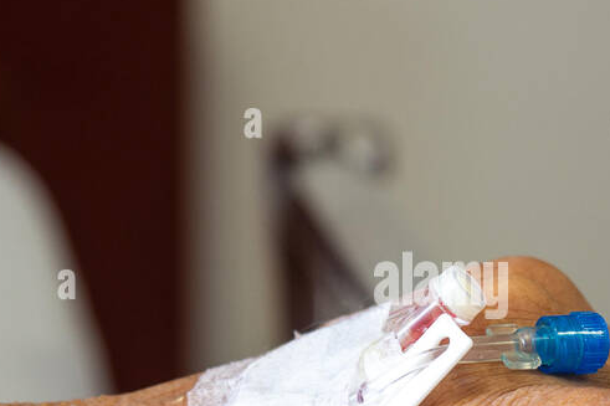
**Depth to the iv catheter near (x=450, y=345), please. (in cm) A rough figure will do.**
47

